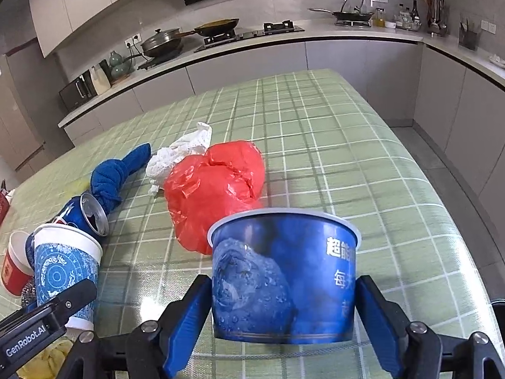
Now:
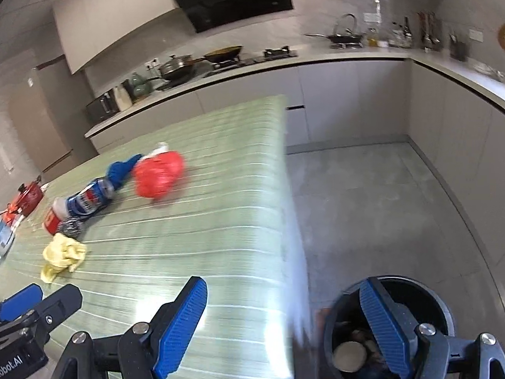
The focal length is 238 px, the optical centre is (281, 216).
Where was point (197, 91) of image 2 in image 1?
[187, 67]
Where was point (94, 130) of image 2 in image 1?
[68, 119]
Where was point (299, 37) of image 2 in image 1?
[299, 12]
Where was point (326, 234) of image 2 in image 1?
hidden
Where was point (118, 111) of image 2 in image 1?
[95, 95]
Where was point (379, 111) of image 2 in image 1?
[387, 94]
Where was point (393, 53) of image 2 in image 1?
[404, 35]
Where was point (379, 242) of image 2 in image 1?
hidden
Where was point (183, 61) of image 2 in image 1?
[170, 35]
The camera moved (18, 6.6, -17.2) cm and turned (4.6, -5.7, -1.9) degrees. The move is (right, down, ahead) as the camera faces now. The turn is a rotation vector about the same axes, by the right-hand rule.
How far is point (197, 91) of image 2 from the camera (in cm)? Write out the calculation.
In image 1: (187, 67)
Lens distortion: too large to triangulate
Depth ≈ 149.1 cm
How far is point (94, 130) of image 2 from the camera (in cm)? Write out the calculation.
In image 1: (68, 119)
Lens distortion: too large to triangulate
Depth ≈ 163.3 cm
